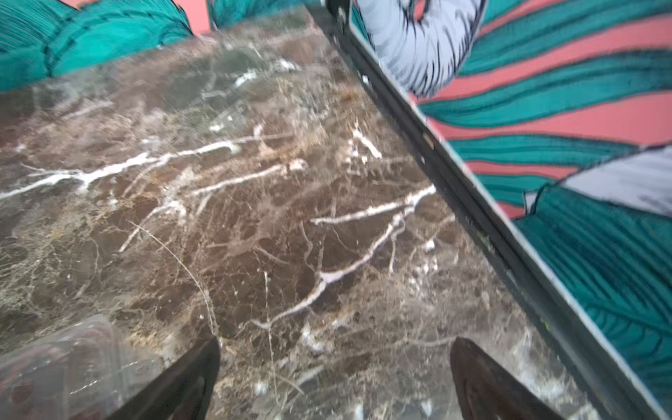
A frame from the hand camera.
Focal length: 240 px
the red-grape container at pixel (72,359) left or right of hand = Left
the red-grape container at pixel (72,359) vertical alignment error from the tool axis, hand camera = Down 6.6 centimeters
